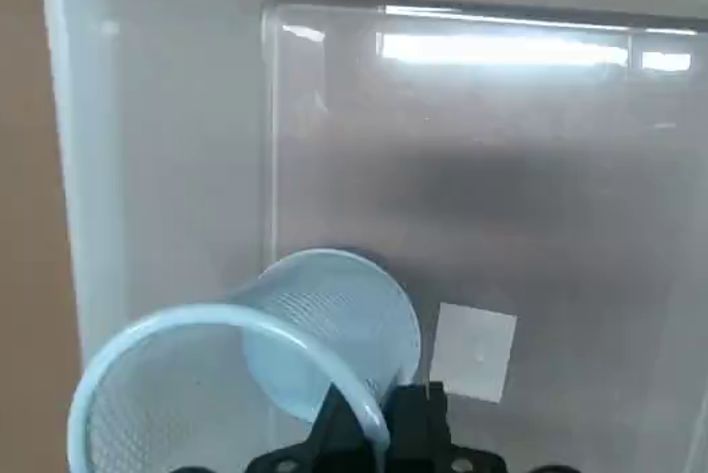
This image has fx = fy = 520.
Could you tell me the width of the small white label seen at (474, 339)?

34 millimeters

In this picture, how far from the camera is the small white label seen at (474, 339)?

243 millimeters

